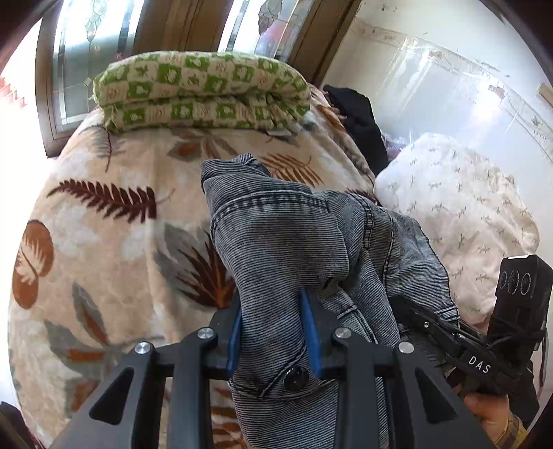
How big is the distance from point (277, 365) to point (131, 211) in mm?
247

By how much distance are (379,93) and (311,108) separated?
0.87 m

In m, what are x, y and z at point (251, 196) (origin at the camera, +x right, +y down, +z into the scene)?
(-0.012, -0.022, 0.113)

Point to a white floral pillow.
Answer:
(456,214)

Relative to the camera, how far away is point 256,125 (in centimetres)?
42.7

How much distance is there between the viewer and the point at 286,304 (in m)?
0.10

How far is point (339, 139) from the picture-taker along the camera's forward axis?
1.601ft

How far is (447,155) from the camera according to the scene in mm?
308

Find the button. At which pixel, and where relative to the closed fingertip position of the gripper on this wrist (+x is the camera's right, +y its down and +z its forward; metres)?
[296, 379], offset (0.012, 0.037, -0.041)

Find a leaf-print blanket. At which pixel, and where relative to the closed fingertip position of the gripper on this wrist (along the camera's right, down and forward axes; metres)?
[104,242], offset (-0.197, -0.029, 0.060)

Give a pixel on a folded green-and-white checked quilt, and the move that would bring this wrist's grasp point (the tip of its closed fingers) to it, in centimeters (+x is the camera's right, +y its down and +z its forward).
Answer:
(200, 90), offset (-13.1, -30.2, 17.1)

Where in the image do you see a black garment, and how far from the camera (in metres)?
(359,121), 0.485 metres

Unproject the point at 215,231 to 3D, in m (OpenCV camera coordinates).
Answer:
(-0.032, -0.003, 0.115)

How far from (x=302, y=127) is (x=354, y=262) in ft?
1.65

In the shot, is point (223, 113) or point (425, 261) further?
point (223, 113)

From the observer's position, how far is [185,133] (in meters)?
0.35

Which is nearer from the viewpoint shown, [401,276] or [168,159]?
[401,276]

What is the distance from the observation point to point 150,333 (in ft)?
0.53

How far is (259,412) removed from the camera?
0.08 m

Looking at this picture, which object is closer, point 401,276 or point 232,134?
point 401,276

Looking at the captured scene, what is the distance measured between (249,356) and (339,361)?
0.05 metres

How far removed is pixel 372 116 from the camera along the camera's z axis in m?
0.60
